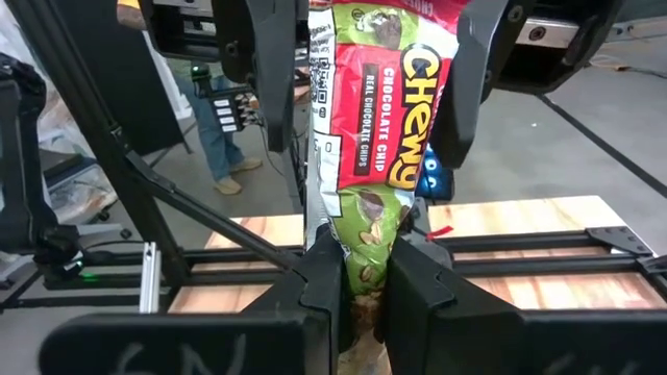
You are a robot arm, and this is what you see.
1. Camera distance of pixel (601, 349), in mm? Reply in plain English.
Relative to the camera, pixel (601, 349) sits at a depth of 36 mm.
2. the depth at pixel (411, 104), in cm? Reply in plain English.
The depth of pixel (411, 104) is 7.7 cm.
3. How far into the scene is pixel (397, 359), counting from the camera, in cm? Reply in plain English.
Seen from the camera, pixel (397, 359) lies at a depth of 8.0 cm.
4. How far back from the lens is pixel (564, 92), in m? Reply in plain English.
The estimated depth of pixel (564, 92) from the camera is 3.085 m.
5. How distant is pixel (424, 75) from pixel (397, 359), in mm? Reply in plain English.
The Euclidean distance from pixel (397, 359) to pixel (424, 75) measures 66 mm.
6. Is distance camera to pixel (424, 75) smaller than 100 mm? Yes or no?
yes
